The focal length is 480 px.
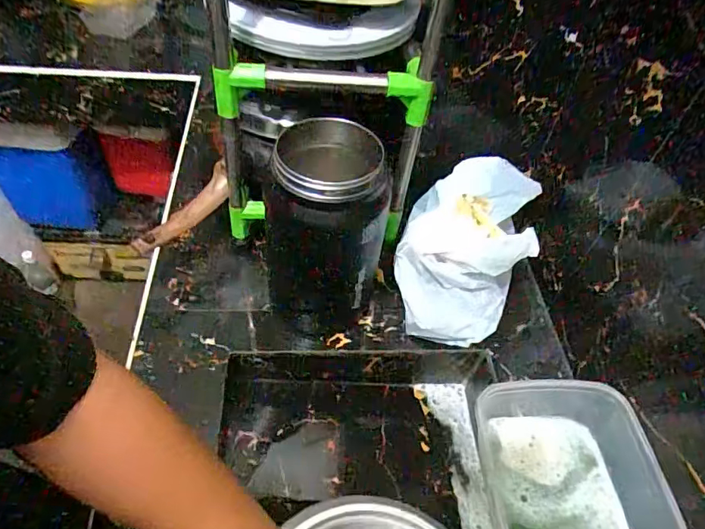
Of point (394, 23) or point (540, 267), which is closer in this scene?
point (394, 23)

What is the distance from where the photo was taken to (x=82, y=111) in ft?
3.335

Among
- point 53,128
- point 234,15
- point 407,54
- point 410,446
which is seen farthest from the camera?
point 53,128

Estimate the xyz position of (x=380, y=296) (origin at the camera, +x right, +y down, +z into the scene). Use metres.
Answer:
(0.040, 0.047, 0.687)

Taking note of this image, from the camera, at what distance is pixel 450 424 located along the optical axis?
69.7cm

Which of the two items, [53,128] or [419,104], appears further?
[53,128]

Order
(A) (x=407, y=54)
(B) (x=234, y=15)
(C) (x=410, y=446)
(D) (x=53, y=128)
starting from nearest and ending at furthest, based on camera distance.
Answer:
1. (B) (x=234, y=15)
2. (A) (x=407, y=54)
3. (C) (x=410, y=446)
4. (D) (x=53, y=128)

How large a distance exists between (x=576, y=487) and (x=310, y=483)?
31.4cm

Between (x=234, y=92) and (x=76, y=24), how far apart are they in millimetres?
667

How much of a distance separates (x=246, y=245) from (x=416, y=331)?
0.266 meters

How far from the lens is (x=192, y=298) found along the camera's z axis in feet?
2.155

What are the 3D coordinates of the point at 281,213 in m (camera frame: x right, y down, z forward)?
(-0.098, -0.069, 0.665)

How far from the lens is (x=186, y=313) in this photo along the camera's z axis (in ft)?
2.103

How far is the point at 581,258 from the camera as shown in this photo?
2.147ft

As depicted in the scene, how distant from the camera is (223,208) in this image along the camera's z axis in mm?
660

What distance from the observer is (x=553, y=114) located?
0.659m

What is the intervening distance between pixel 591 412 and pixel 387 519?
272mm

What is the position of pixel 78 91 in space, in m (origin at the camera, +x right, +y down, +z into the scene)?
(-0.548, -0.344, 0.973)

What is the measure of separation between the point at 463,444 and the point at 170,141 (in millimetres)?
880

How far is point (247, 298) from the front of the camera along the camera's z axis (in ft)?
2.187

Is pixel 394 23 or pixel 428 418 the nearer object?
pixel 394 23

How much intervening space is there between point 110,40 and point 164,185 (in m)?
0.351

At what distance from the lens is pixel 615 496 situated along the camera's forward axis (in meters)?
0.514
